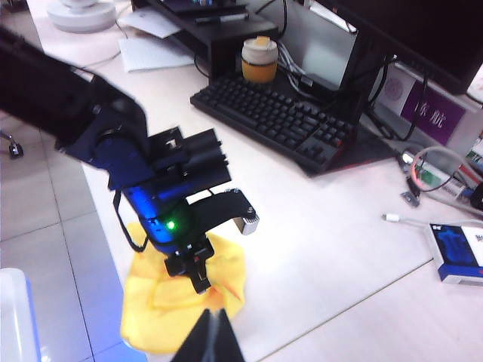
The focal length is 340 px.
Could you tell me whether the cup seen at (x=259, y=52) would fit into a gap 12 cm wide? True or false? true
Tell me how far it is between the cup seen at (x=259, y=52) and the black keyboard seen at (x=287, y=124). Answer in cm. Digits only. 19.9
